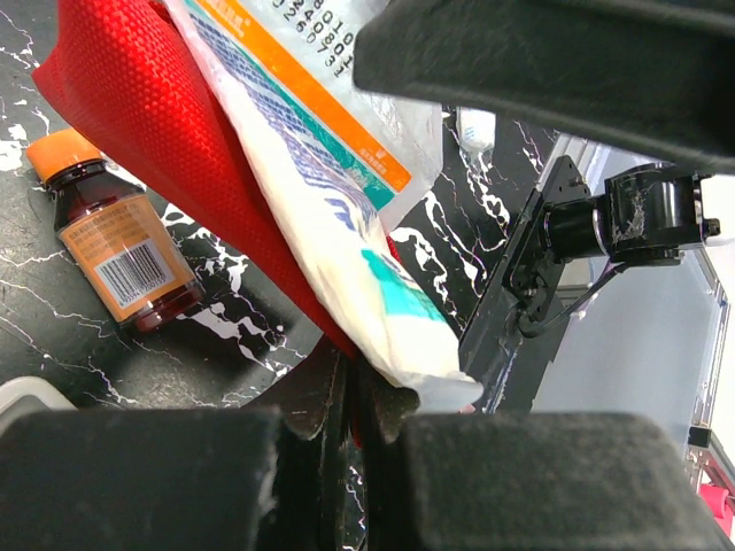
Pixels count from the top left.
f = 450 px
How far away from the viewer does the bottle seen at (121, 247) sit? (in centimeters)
Approximately 20.4 cm.
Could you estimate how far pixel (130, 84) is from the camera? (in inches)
Approximately 3.3 in.
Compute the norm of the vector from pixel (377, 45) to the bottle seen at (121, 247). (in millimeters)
Approximately 161 mm.
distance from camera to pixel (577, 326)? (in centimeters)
Approximately 51.3 cm.
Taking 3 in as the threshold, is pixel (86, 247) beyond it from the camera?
Yes.
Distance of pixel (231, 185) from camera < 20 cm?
Yes.
